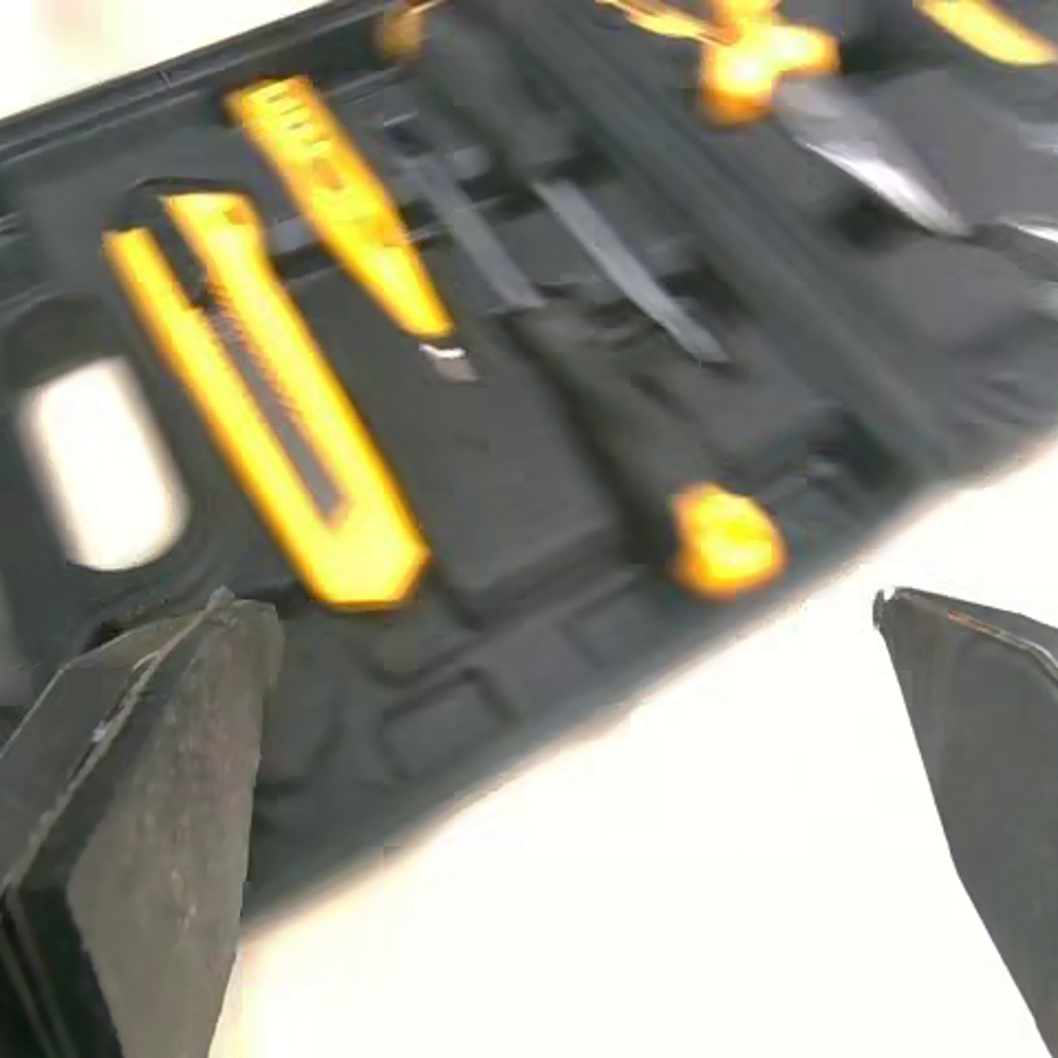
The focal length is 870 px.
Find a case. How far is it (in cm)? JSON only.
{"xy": [900, 358], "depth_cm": 19.7}
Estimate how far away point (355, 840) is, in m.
0.155
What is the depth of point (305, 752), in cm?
16.7
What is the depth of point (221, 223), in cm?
22.6
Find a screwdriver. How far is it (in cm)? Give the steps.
Location: (188, 258)
Edge pixels: (211, 427), (326, 367)
Apparent size = √((326 − 211)² + (427 − 367)²) = 130 px
Actual size ≈ 3.0 cm
Distance = focal length × actual size ÷ apparent size = 870 × 3.0 ÷ 130 = 20.1 cm
